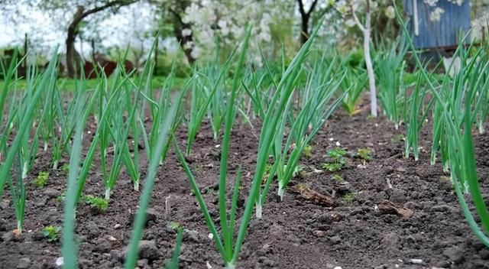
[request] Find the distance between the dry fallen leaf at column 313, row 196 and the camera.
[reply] about 155.1 cm
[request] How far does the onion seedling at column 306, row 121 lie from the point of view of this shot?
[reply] about 165.6 cm
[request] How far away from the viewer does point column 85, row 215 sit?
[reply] about 148.4 cm
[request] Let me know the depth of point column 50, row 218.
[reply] about 145.2 cm
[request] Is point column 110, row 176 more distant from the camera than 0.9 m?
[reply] yes
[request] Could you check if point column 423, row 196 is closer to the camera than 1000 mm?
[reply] no
